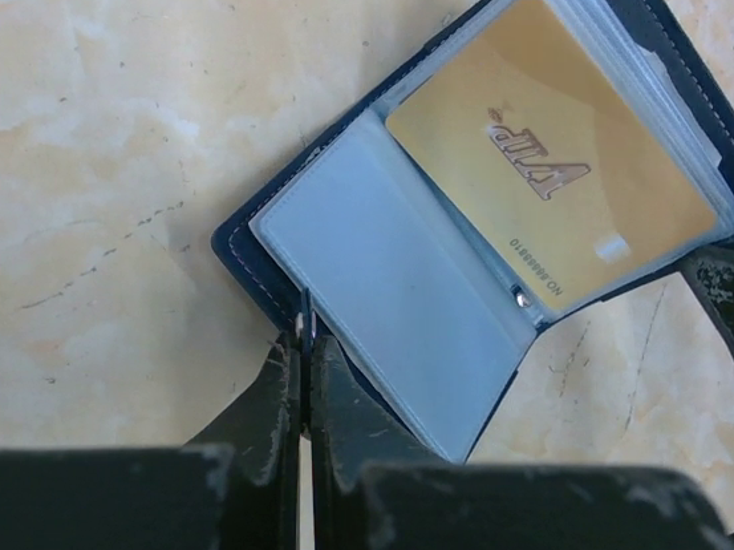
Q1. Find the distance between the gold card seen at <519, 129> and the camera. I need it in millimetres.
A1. 164 mm

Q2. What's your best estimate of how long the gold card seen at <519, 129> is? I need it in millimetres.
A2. 85 mm

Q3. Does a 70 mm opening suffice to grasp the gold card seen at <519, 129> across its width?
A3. Yes

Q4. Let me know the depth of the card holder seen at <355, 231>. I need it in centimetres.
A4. 16.4 cm

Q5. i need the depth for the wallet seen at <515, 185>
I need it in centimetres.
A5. 17.3 cm

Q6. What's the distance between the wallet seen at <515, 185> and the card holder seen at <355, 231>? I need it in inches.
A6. 2.1 in

